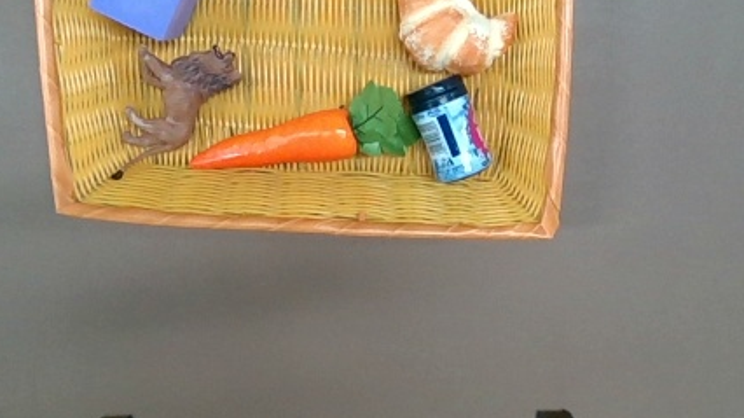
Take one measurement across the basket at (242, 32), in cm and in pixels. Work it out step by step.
Physical size: about 38.8 cm
Edge pixels: (37, 25), (570, 44)
Apparent size = sqrt((570 - 37)^2 + (44 - 25)^2) = 533 px
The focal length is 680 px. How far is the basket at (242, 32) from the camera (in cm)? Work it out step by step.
Depth = focal length * physical size / apparent size = 680 * 38.8 / 533 = 49.5 cm
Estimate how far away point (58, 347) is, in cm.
60.0
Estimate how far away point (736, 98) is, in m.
0.561
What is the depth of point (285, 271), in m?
0.587
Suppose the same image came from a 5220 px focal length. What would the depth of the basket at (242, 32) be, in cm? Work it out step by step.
Depth = focal length * physical size / apparent size = 5220 * 38.8 / 533 = 380.0 cm
